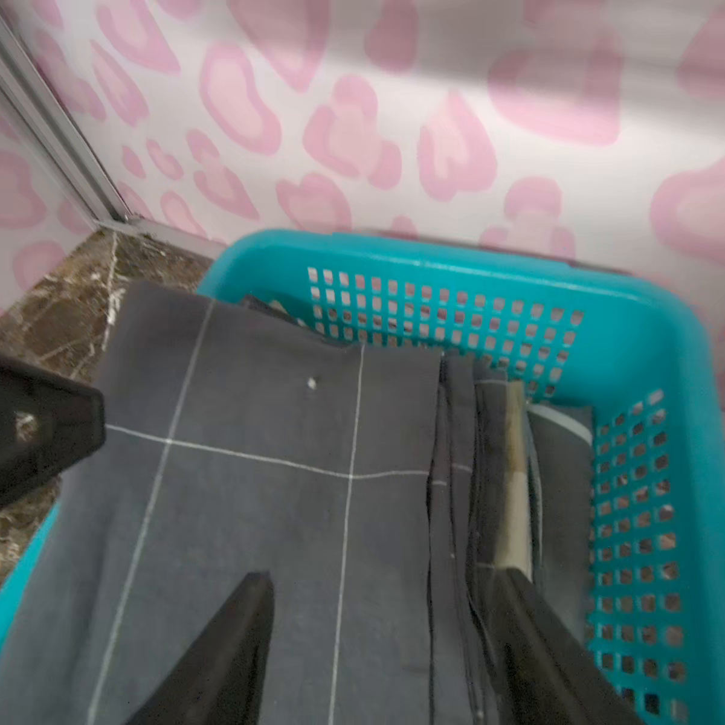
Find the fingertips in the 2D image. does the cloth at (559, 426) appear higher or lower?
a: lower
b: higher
b

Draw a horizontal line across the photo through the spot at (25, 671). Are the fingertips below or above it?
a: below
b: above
b

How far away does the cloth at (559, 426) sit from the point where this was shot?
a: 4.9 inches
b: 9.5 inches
b

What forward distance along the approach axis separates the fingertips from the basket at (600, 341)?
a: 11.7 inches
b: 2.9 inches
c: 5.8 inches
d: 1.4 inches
c

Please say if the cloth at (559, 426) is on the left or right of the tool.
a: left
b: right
b

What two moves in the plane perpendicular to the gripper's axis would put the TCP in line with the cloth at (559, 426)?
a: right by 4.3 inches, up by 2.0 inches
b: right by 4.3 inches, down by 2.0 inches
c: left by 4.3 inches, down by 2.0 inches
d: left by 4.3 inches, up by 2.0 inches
b

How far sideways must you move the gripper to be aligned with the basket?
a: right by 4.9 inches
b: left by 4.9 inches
a

